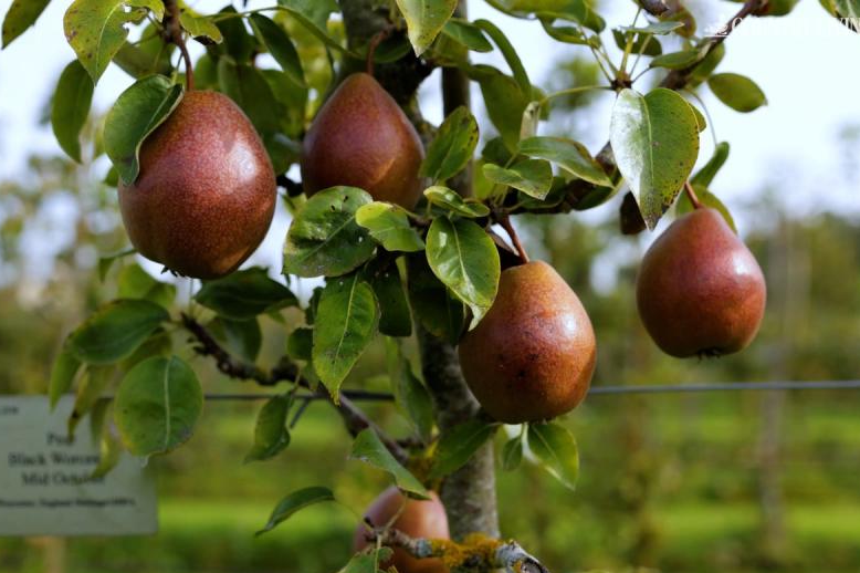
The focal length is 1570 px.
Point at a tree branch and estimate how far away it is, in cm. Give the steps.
Position in the image: (285, 375)
Endpoints: (181, 324), (407, 452)
Size in the image = sqrt((407 - 181)^2 + (452 - 324)^2) = 260 px
Real size ≈ 16.1 cm
Distance = focal length * real size / size in the image = 1570 * 16.1 / 260 = 97.2 cm
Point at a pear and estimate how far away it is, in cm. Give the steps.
Position in the image: (200, 188)
Endpoints: (185, 274), (218, 93)
Size in the image = sqrt((218 - 185)^2 + (274 - 93)^2) = 184 px
Real size ≈ 9.1 cm
Distance = focal length * real size / size in the image = 1570 * 9.1 / 184 = 77.6 cm
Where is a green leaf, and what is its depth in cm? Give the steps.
Position in the image: (654, 147)
Endpoints: (651, 91), (656, 225)
Size in the image = sqrt((656 - 651)^2 + (225 - 91)^2) = 134 px
Real size ≈ 6.5 cm
Distance = focal length * real size / size in the image = 1570 * 6.5 / 134 = 76.2 cm
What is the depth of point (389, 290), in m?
0.807
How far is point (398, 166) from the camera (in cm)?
82.8
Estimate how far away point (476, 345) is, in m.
0.798
